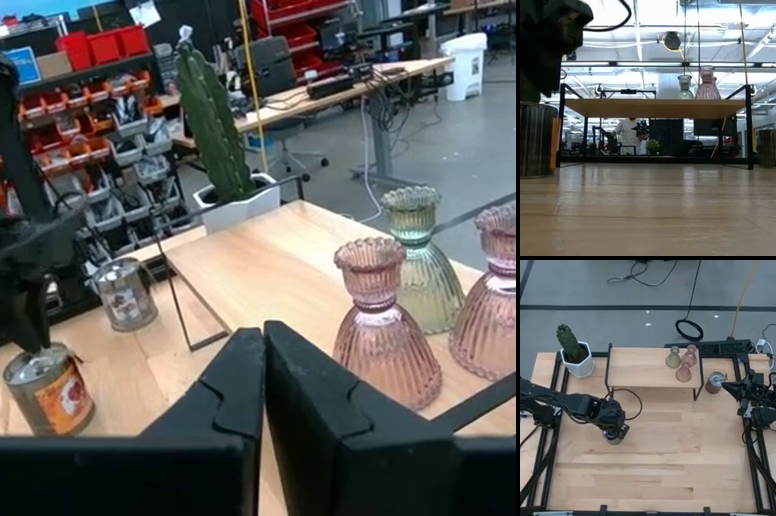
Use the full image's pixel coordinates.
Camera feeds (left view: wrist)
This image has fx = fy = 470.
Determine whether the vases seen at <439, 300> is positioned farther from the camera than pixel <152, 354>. no
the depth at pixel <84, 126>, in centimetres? approximately 228.4 cm
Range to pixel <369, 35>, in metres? approximately 3.743 m
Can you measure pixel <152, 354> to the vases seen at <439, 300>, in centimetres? approximately 41.0 cm
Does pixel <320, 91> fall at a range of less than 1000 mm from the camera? no
